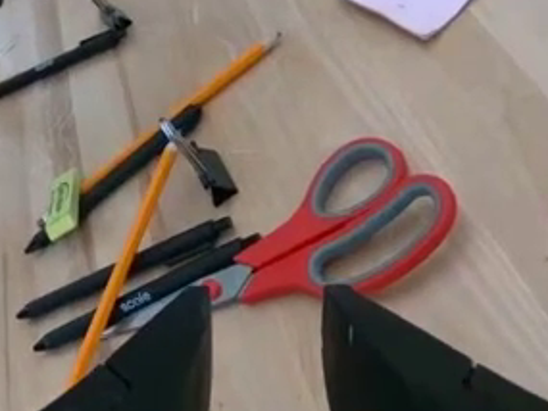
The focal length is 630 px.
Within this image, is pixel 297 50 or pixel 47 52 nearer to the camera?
pixel 297 50

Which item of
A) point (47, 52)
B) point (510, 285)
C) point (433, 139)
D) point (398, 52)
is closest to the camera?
point (510, 285)

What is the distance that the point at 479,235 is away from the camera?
257mm

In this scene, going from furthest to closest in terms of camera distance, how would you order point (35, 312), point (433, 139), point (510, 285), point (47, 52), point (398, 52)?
point (47, 52), point (35, 312), point (398, 52), point (433, 139), point (510, 285)

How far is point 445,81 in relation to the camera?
296 mm

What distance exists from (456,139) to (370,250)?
0.203 ft

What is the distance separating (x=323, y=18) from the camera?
35.1 cm

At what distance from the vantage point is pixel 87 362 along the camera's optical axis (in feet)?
1.014

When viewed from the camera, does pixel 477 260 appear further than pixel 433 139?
No

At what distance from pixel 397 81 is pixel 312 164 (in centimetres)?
5.7

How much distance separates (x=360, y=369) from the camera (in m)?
0.084

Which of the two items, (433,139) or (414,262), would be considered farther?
(433,139)

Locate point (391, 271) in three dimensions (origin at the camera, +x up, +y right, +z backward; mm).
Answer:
(-26, 46, -255)

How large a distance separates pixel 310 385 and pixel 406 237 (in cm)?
7.3

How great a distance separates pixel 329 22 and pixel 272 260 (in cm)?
14.5

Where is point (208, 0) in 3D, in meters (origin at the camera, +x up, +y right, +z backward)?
(0.135, -0.044, -0.408)

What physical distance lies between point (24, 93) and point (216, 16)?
17.5 centimetres

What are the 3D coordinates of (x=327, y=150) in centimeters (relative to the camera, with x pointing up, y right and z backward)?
(2.7, 2.5, -30.9)

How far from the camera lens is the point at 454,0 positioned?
31.2 centimetres

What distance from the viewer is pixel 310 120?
32.3 centimetres

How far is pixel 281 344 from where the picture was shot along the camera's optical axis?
273 millimetres

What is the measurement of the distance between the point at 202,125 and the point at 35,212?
130mm

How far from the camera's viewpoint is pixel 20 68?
48.4 centimetres
